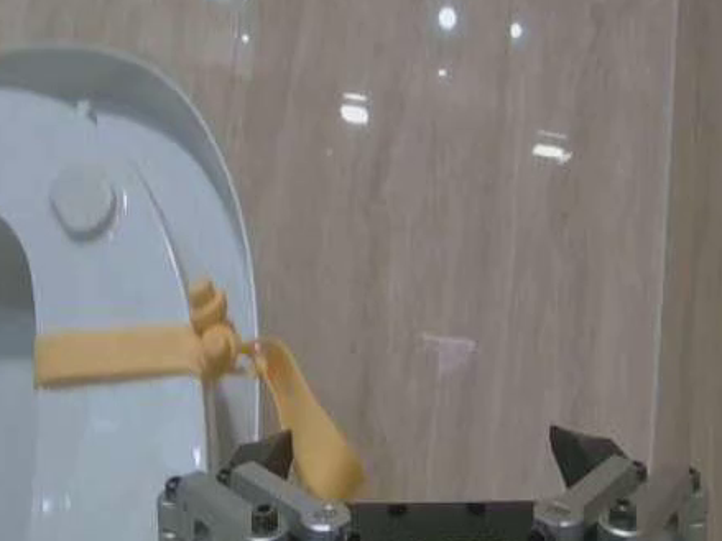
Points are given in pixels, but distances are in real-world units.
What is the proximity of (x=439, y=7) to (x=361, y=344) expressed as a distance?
0.33 metres

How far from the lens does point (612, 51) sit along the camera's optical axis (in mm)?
620

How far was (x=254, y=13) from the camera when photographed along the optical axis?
0.68m

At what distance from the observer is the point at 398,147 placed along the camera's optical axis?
63.6 centimetres

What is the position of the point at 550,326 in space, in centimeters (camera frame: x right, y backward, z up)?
(21.7, -58.9, -4.8)

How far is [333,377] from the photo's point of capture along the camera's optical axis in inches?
23.71

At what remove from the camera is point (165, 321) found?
28.6 centimetres

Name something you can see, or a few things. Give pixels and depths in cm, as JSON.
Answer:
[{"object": "yellow tag", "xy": [119, 356], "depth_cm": 27.8}]

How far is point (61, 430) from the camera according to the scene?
0.891 ft

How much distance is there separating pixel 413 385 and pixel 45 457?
1.287 feet

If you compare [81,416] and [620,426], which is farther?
[620,426]

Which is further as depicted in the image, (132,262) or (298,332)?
(298,332)

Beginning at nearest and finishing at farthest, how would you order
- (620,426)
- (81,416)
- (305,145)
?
(81,416) < (620,426) < (305,145)

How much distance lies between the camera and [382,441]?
58.8 cm

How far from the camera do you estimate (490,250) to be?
0.61 m

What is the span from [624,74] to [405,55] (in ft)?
0.87

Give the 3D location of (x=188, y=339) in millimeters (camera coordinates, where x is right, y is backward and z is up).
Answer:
(-88, -281, -27)

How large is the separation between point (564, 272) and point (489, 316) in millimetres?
96
